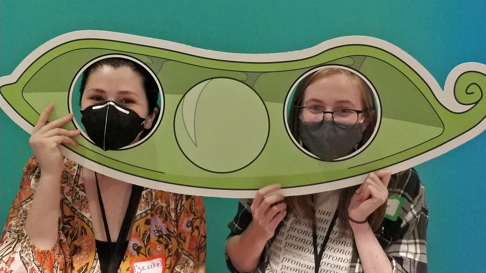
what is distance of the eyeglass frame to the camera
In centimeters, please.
about 97.0 cm
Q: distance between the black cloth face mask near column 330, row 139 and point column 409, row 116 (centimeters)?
about 17.1 cm
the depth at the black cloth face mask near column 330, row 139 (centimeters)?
about 98.1 cm
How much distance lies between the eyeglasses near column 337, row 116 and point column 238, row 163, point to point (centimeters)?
about 22.6 cm
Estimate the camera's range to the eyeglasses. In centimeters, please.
about 97.1 cm
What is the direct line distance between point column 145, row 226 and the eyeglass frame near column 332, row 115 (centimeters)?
about 46.9 cm
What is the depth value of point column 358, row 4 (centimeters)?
about 103.8 cm
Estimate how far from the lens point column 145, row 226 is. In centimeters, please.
about 105.6 cm
